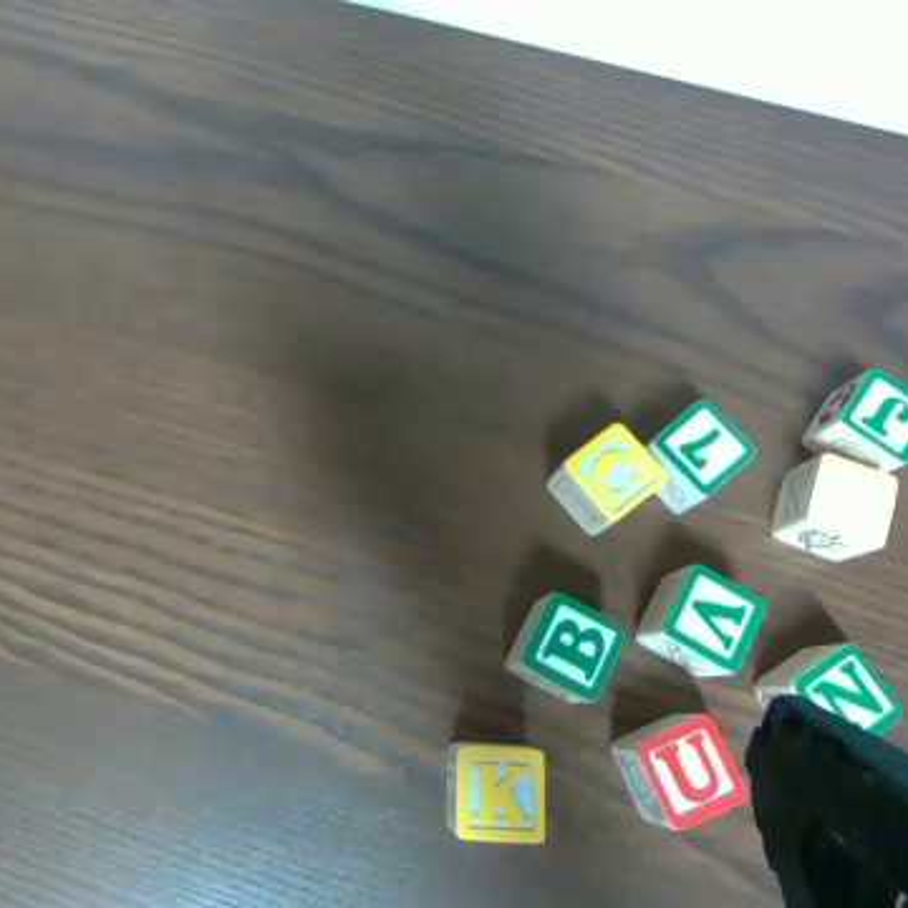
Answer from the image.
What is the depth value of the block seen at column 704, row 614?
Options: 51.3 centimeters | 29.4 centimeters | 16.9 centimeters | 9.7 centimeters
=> 29.4 centimeters
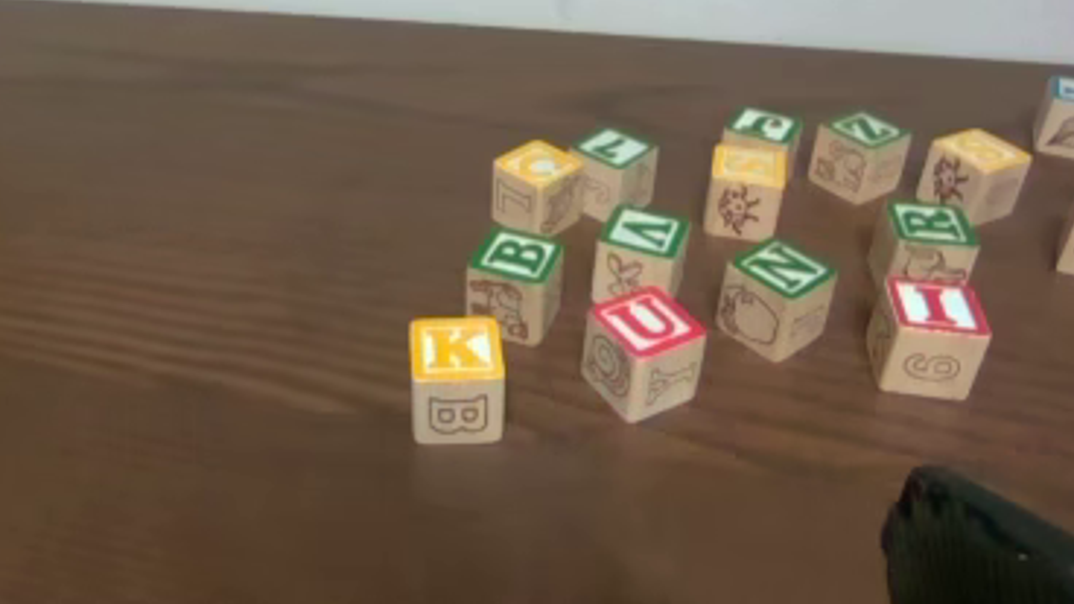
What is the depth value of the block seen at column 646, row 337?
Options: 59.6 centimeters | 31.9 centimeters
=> 31.9 centimeters
